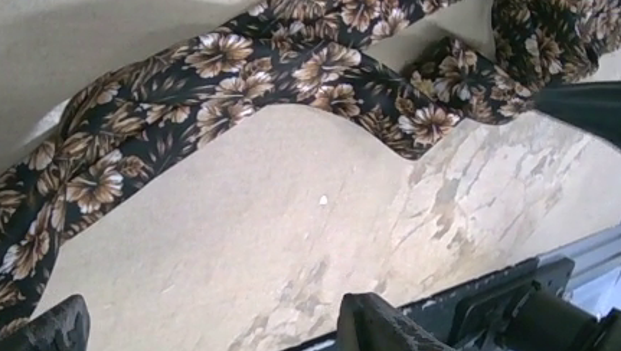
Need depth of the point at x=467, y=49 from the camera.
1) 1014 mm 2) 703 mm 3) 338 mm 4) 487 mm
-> 3) 338 mm
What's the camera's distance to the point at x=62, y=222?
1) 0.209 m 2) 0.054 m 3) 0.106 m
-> 1) 0.209 m
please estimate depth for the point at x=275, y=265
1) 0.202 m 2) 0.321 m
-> 2) 0.321 m
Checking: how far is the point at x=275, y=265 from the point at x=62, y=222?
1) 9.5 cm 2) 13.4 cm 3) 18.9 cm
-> 2) 13.4 cm
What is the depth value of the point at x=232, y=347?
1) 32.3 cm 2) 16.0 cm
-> 1) 32.3 cm
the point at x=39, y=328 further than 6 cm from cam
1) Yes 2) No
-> 1) Yes
